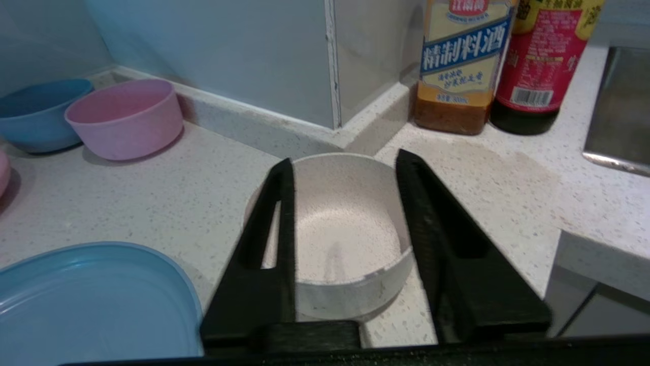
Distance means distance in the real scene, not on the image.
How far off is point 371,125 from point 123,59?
1.292ft

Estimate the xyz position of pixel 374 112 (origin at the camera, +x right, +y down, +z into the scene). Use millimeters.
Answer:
(48, -73, 319)

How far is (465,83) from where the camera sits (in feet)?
1.022

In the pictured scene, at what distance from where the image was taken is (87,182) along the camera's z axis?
344 millimetres

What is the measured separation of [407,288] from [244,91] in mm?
253

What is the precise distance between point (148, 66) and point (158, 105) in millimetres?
133

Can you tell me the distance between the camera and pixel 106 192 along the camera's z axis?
32.8 cm

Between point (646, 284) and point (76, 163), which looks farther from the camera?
point (76, 163)

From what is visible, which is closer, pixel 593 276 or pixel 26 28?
pixel 593 276

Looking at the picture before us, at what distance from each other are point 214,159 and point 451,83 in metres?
0.256

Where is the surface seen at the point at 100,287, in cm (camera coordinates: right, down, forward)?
(-15.9, 7.2, 23.0)

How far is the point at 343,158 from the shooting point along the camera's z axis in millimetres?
247

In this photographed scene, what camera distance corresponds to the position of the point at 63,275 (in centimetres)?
23.7

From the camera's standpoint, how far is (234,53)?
32.0 centimetres

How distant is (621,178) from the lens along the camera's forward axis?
0.899 feet

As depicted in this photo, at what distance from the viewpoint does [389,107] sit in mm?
328

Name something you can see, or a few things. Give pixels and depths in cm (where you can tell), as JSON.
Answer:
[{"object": "blue bowl", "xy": [35, 120], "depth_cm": 35.9}, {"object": "plate", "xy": [92, 300], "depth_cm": 22.4}, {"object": "pink bowl", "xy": [124, 116]}, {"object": "table", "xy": [153, 203], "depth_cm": 30.9}]
